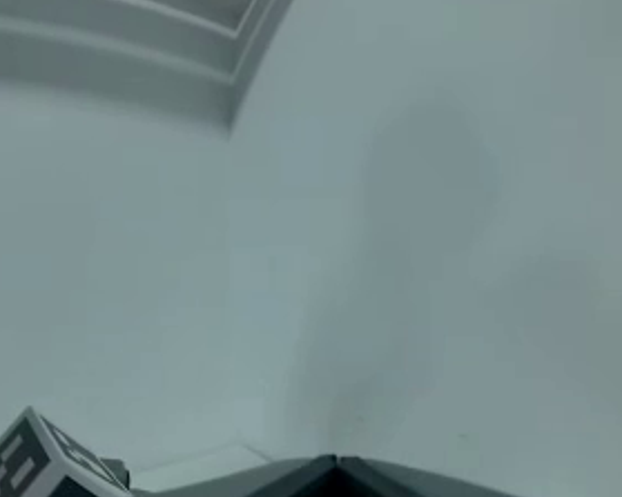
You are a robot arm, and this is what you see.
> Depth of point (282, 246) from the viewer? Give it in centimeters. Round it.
68
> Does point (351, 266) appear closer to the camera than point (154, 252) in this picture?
yep
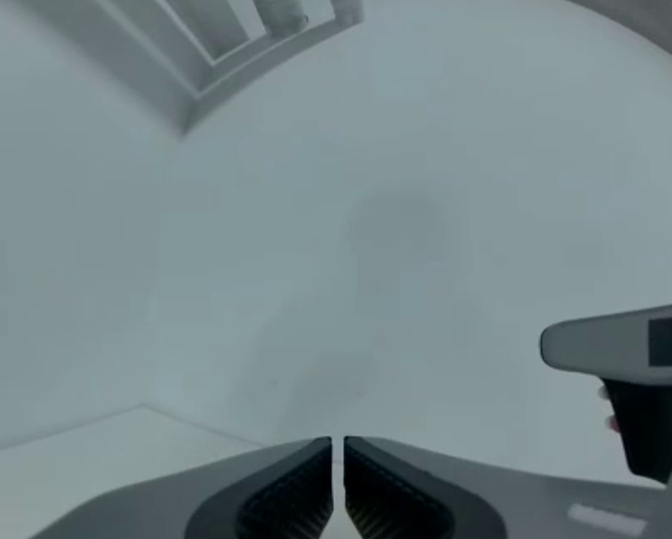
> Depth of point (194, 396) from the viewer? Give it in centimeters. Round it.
52
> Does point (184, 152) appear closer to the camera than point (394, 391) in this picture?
nope
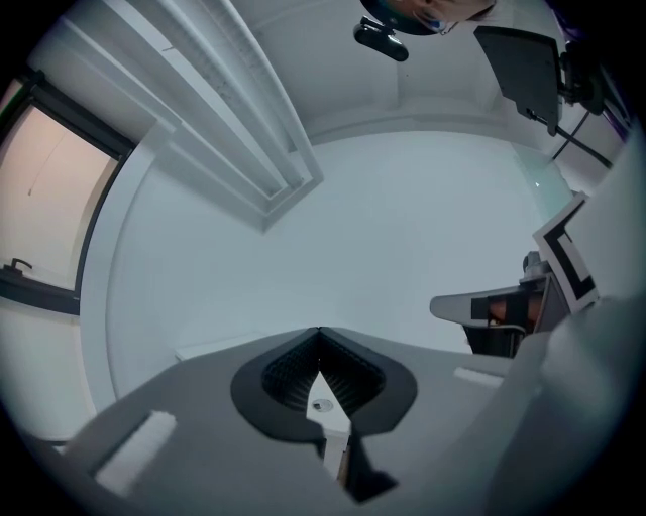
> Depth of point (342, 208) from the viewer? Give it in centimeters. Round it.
60
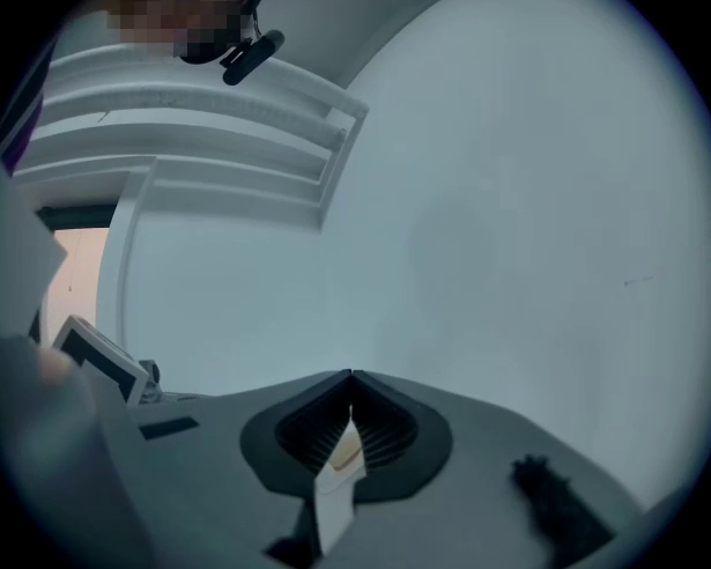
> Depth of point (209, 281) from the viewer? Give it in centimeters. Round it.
59
